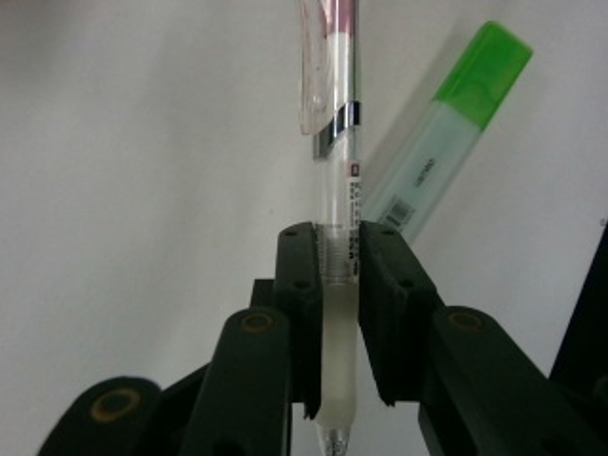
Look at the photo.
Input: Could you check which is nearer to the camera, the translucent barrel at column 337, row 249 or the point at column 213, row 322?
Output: the translucent barrel at column 337, row 249
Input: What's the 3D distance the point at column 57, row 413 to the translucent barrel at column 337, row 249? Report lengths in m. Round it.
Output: 0.14 m
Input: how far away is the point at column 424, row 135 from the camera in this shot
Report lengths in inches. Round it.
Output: 6 in
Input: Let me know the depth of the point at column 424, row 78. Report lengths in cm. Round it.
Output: 18 cm
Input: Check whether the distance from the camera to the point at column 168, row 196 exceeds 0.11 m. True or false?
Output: true
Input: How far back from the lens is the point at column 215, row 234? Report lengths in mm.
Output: 167 mm
